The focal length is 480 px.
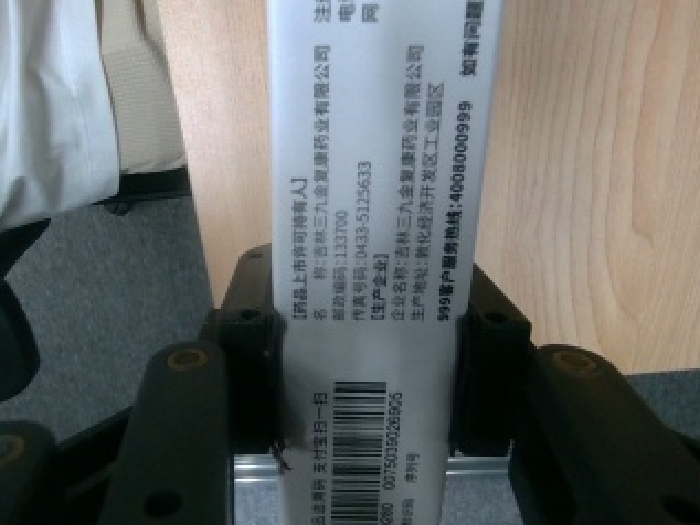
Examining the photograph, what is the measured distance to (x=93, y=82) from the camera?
0.27 metres

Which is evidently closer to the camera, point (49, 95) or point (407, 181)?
point (407, 181)

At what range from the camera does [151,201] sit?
2.797 ft

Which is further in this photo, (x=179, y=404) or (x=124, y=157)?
(x=124, y=157)

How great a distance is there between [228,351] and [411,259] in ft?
0.11

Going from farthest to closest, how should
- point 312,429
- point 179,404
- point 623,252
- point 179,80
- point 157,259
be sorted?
point 157,259, point 623,252, point 179,80, point 312,429, point 179,404

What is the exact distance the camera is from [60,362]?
964 millimetres

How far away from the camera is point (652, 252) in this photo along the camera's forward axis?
29.6 cm

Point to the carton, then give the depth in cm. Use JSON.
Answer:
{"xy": [378, 197], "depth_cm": 7.1}

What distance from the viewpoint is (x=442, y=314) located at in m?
0.08

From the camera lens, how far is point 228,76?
235 millimetres

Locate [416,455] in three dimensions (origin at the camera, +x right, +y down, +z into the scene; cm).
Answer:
(1.1, 3.4, 8.5)

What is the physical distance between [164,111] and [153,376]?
0.869ft

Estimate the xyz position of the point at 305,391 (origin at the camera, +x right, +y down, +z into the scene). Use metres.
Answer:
(-0.008, 0.022, 0.080)

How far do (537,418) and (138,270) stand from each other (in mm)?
938

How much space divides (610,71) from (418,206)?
0.23 m

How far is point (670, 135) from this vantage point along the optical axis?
26.9 cm

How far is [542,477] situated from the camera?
0.230ft
